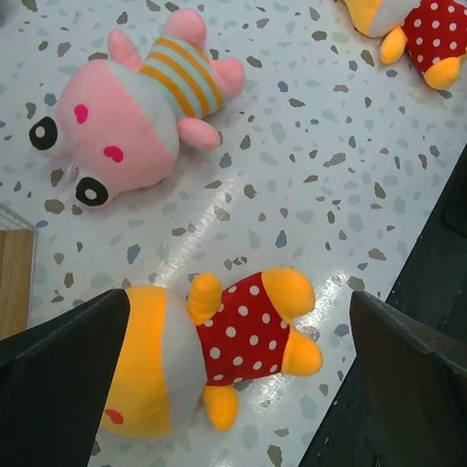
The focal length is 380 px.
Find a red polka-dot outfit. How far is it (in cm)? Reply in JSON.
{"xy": [245, 337], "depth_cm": 29.3}
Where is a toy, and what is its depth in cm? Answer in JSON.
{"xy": [126, 109], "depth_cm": 31.1}
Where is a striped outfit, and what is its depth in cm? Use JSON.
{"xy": [178, 65], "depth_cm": 35.3}
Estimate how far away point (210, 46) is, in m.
0.446
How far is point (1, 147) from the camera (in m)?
0.371
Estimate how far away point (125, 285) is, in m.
0.353
